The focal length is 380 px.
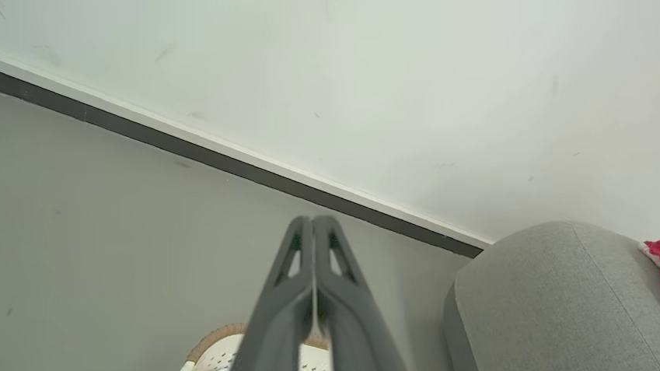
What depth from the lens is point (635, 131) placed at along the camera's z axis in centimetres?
76.9

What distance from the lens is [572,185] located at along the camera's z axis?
0.857 m

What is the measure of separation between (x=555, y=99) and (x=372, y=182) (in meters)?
0.370

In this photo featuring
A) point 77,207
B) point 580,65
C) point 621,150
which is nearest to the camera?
point 77,207

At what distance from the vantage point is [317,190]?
827 mm

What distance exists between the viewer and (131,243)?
567mm

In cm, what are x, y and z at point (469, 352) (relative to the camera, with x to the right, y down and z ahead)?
(22.7, 27.3, 62.3)

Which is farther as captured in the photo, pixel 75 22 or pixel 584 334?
pixel 75 22

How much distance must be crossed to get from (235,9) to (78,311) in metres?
0.488

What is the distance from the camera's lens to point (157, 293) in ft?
1.748

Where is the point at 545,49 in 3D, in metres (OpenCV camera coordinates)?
(0.357, -0.226, 0.653)

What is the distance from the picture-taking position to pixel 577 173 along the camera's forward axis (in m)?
0.837

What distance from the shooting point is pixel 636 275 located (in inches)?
20.62

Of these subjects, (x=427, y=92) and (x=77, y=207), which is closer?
(x=77, y=207)

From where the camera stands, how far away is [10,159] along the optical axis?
0.558 metres

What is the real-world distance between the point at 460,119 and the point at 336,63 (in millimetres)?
261

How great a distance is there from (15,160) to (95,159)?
0.117 metres

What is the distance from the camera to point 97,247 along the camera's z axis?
21.07 inches

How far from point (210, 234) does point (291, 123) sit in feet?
0.835

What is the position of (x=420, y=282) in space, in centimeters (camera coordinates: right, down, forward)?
(19.7, 21.4, 84.2)

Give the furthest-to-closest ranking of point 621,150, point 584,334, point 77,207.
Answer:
point 621,150, point 77,207, point 584,334

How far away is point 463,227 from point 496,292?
1.095 ft

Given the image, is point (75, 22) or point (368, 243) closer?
point (75, 22)
